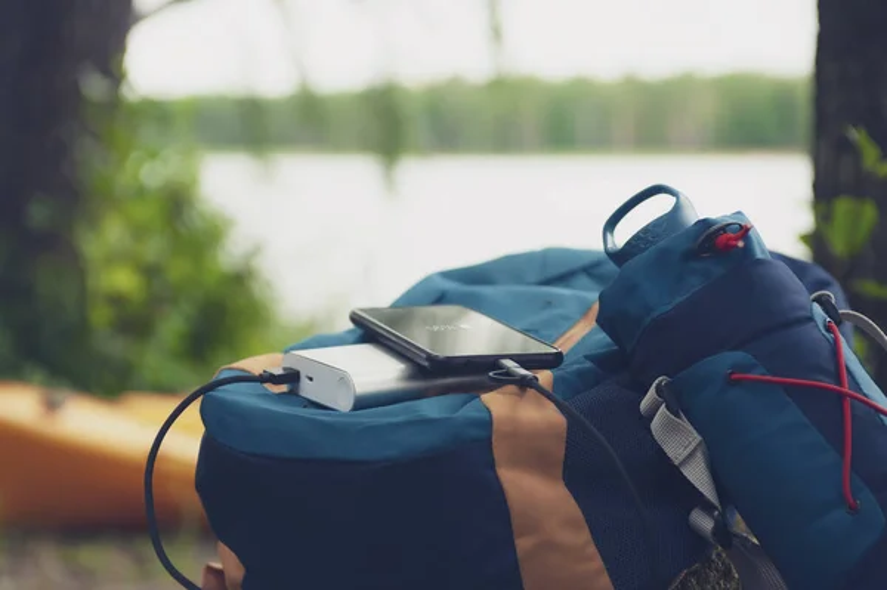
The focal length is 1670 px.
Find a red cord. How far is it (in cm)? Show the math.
Pixel: (846, 419)
Edges: (834, 323), (852, 509)
Size in the image = √((852 - 834)² + (509 - 323)²) = 187 px
Actual size ≈ 10.7 cm
Depth = focal length × actual size / size in the image = 1670 × 10.7 / 187 = 95.6 cm
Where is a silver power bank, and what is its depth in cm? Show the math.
Pixel: (370, 377)
Edges: (284, 368), (494, 386)
Size in the image = √((494 - 284)² + (386 - 368)²) = 211 px
Actual size ≈ 13.0 cm
Depth = focal length × actual size / size in the image = 1670 × 13.0 / 211 = 102.9 cm
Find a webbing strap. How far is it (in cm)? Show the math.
Pixel: (680, 442)
Edges: (648, 392), (719, 507)
Size in the image = √((719 - 648)² + (507 - 392)²) = 135 px
Actual size ≈ 8.2 cm
Depth = focal length × actual size / size in the image = 1670 × 8.2 / 135 = 101.4 cm
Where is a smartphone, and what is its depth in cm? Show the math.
Pixel: (454, 337)
Edges: (351, 320), (562, 357)
Size in the image = √((562 - 351)² + (357 - 320)²) = 214 px
Actual size ≈ 13.9 cm
Depth = focal length × actual size / size in the image = 1670 × 13.9 / 214 = 108.5 cm
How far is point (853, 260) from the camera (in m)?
1.429
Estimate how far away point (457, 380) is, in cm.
103.4
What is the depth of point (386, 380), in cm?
102.9
